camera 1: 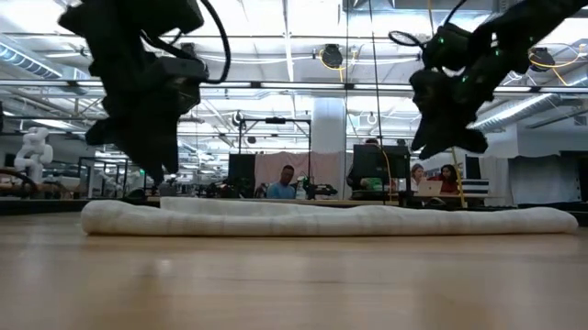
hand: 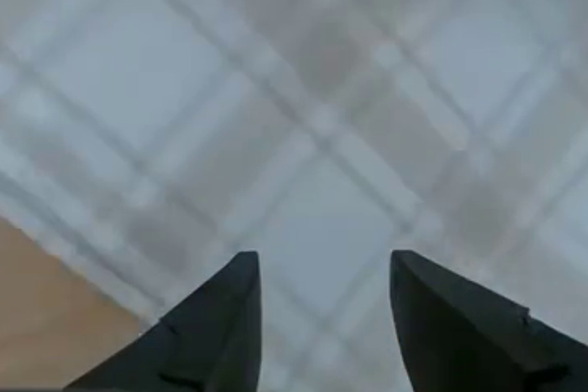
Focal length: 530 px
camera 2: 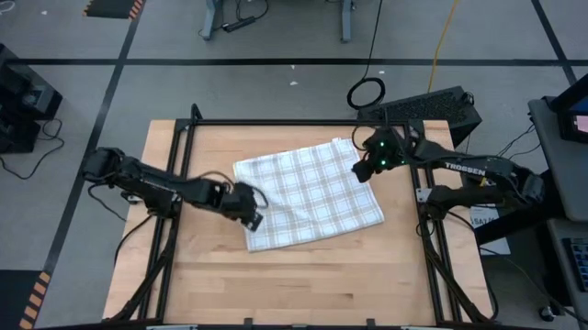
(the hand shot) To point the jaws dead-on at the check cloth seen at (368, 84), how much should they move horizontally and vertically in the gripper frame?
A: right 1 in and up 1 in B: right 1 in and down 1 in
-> A
